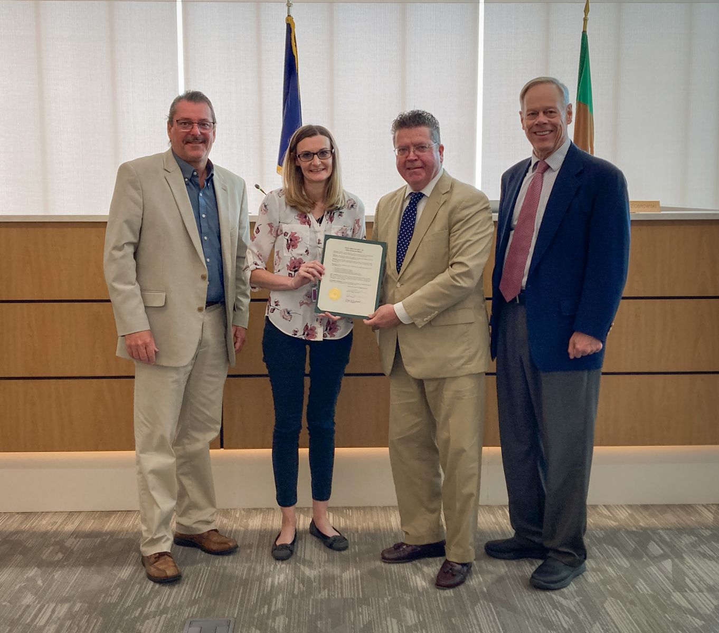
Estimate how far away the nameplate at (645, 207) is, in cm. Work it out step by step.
Opposite edges: (629, 206), (660, 206)
Real span ~ 15.7 cm
Span in pixels = 660 - 629 = 31 px
Focal length ~ 610 px
Distance = focal length * real span / span in pixels = 610 * 15.7 / 31 = 308.9 cm
